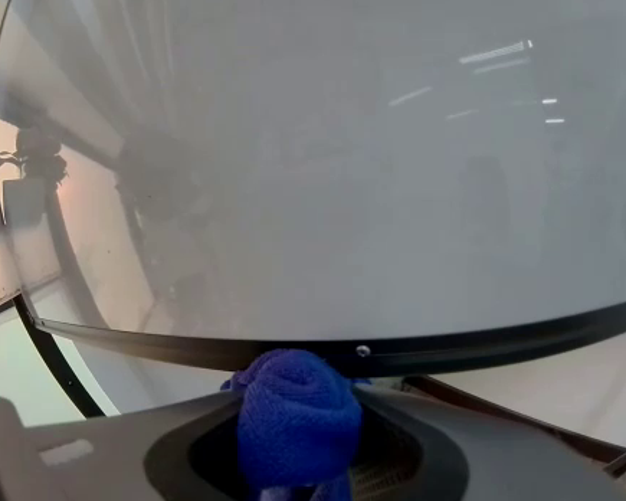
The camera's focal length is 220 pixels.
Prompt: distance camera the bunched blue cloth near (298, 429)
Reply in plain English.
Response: The camera is separated from the bunched blue cloth near (298, 429) by 6.0cm.

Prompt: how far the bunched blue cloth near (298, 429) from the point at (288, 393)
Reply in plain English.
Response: The real-world distance between the bunched blue cloth near (298, 429) and the point at (288, 393) is approximately 1.4cm.

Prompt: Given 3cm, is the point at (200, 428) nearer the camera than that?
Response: no

